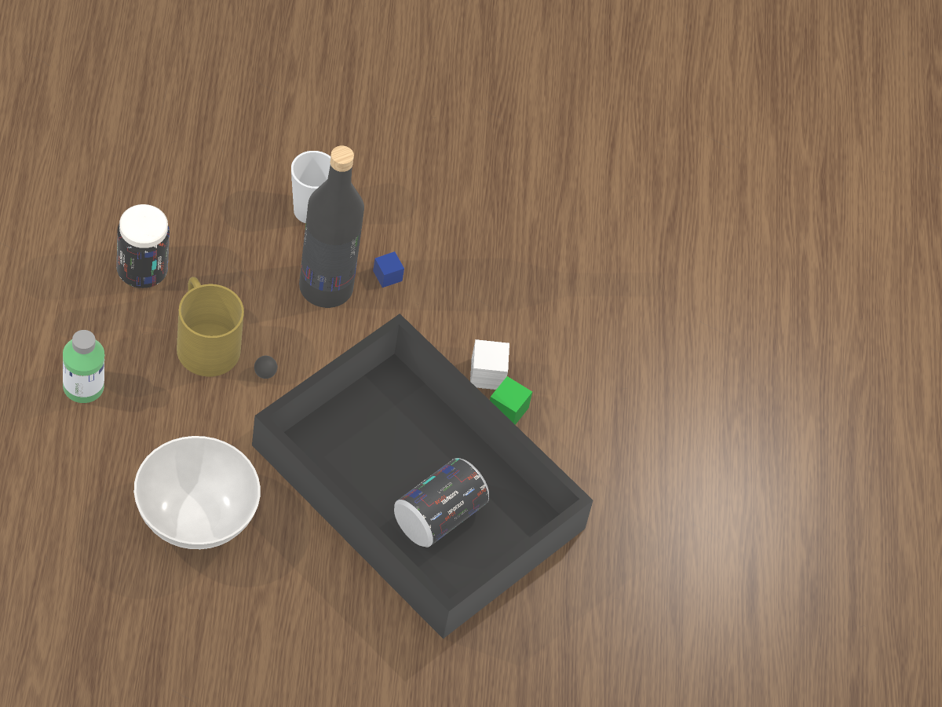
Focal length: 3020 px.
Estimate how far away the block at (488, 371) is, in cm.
424.1
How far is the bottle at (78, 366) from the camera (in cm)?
397.8
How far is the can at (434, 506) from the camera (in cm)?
397.4
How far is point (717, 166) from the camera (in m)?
4.406
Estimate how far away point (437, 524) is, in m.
3.950
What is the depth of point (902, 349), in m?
4.263
